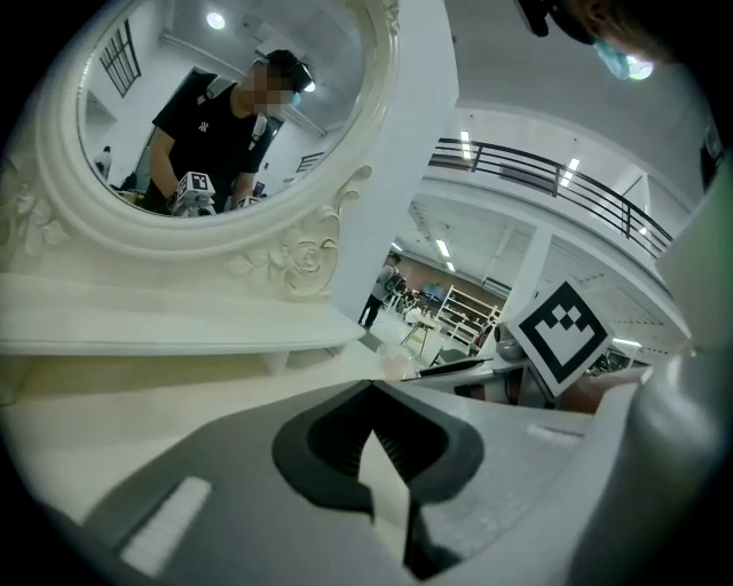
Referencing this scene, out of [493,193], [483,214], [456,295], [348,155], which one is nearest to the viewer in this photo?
[348,155]

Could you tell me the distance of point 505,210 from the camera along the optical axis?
1.726 metres

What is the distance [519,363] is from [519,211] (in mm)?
2577

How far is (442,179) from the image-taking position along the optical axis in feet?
6.895

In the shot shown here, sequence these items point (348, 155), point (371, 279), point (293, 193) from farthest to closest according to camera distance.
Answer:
point (371, 279)
point (348, 155)
point (293, 193)

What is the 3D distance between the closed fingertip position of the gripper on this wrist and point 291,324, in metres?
0.196

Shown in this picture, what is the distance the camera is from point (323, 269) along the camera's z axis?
35.9cm

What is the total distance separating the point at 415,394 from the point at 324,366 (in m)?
0.285

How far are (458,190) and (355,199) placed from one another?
96.99 inches

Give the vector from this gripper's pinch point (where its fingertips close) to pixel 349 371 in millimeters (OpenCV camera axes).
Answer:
(-47, 111, 241)

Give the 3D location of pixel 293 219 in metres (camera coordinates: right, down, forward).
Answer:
(-0.119, -0.122, 0.252)

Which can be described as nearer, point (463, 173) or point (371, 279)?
point (371, 279)

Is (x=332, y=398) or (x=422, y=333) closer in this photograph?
(x=332, y=398)

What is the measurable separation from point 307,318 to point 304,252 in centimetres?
12.0

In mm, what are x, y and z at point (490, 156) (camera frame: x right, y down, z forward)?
(1915, -2176, 1939)

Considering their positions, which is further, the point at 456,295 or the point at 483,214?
the point at 456,295

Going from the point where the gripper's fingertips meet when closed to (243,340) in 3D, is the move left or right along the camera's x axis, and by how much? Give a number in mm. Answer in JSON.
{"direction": "left", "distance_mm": 149}

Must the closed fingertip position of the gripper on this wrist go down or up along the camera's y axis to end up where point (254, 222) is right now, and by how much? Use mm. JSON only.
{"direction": "up", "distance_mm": 155}

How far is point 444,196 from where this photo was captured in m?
2.137

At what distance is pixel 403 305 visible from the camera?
4.538m

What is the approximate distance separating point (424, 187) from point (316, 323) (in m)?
2.750

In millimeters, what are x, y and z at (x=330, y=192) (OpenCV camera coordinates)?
(-67, -182, 279)

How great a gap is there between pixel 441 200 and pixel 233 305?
9.267 feet

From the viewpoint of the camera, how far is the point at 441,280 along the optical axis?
166.64 inches

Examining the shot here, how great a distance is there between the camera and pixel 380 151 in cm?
38.6

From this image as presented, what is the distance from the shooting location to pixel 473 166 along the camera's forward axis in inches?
82.11

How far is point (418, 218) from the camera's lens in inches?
135.75
